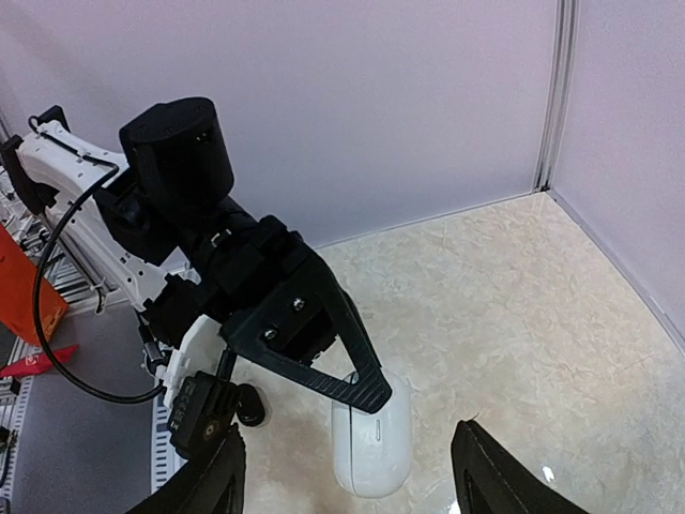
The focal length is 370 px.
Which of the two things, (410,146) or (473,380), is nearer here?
(473,380)

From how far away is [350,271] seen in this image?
0.636 metres

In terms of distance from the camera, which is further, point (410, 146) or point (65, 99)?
point (410, 146)

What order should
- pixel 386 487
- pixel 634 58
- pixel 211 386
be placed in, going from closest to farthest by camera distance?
pixel 386 487, pixel 211 386, pixel 634 58

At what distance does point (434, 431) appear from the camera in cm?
42.1

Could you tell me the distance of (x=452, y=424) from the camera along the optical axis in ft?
1.386

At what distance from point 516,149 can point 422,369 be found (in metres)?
0.508

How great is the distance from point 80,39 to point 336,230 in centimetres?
59.0

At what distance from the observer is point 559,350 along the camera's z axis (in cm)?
46.3

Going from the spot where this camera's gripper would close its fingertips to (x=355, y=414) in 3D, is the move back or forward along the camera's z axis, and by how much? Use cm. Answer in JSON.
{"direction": "forward", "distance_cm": 7.3}

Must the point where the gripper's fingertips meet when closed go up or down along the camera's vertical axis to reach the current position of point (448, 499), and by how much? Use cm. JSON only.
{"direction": "down", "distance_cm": 23.5}

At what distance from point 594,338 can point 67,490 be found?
2.831 ft

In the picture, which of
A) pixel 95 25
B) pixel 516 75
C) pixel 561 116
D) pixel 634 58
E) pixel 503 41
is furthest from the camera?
pixel 561 116

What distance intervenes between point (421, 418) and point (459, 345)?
12.5 cm

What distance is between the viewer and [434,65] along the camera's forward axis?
0.544m

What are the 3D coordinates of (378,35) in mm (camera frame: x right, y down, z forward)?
(53, -339, 494)

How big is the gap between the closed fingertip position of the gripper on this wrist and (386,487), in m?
0.083

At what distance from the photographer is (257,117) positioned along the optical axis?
0.545 metres

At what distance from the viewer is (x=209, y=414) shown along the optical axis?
0.623ft

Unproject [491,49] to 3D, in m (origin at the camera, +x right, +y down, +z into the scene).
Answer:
(0.260, -0.362, 0.537)

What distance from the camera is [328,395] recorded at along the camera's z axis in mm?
168

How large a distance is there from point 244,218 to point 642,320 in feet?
2.038

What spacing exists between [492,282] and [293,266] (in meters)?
0.472

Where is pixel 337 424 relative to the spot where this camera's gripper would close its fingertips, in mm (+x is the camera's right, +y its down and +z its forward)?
(-4, 32, 76)

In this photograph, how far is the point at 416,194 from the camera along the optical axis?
722 millimetres

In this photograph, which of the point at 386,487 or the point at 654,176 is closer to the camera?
the point at 386,487

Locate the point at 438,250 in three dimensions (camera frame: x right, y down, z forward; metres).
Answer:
(0.170, -0.010, 0.644)
